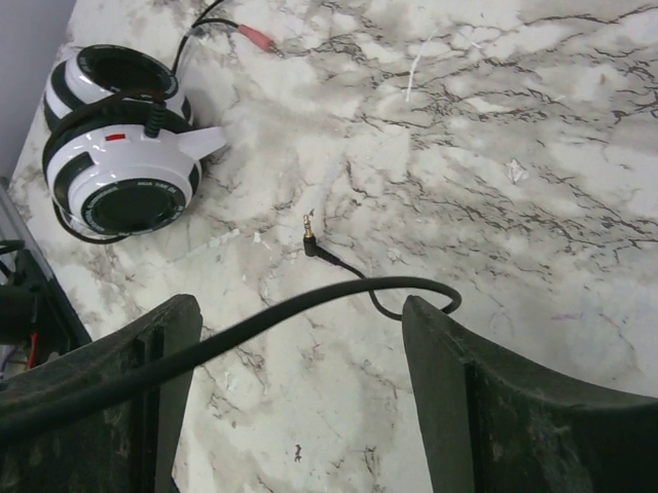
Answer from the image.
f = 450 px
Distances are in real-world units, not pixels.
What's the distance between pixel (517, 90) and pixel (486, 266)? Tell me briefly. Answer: As the crow flies, pixel (517, 90) to pixel (486, 266) is 8.2 cm.
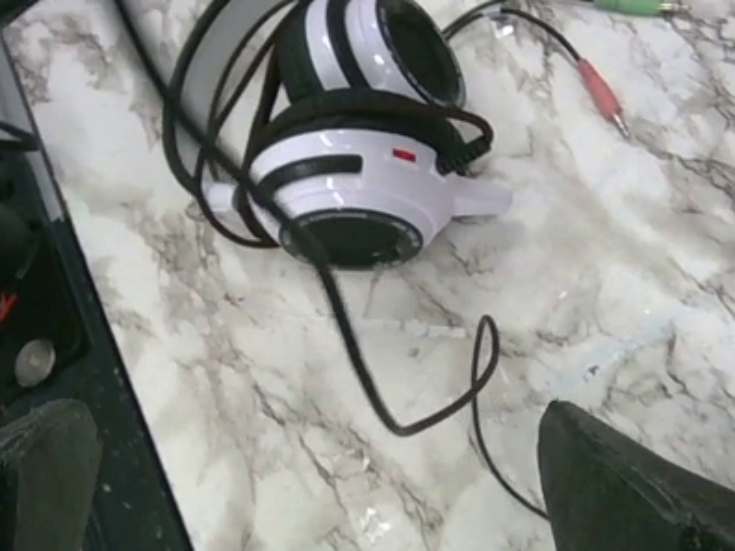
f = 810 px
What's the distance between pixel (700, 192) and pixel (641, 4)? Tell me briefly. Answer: As the crow flies, pixel (700, 192) to pixel (641, 4) is 11.0 cm.
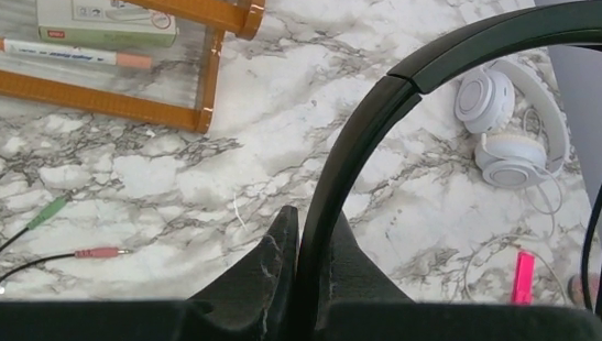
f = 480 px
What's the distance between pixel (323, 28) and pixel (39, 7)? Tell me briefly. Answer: As the crow flies, pixel (323, 28) to pixel (39, 7) is 30.4 cm.
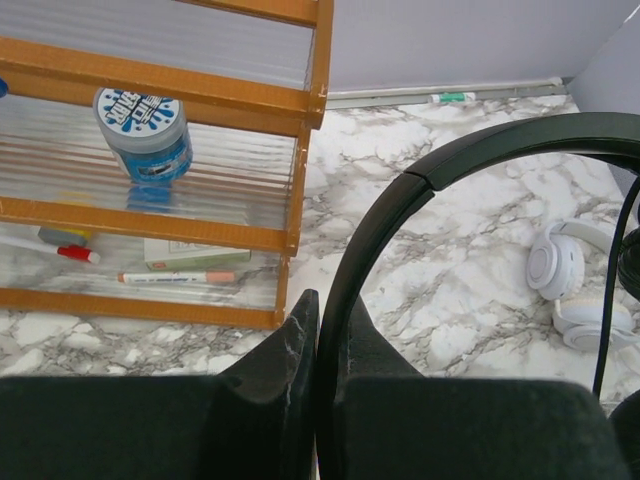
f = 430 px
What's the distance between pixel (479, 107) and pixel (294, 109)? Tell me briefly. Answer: As the crow flies, pixel (479, 107) to pixel (294, 109) is 52.9 cm.
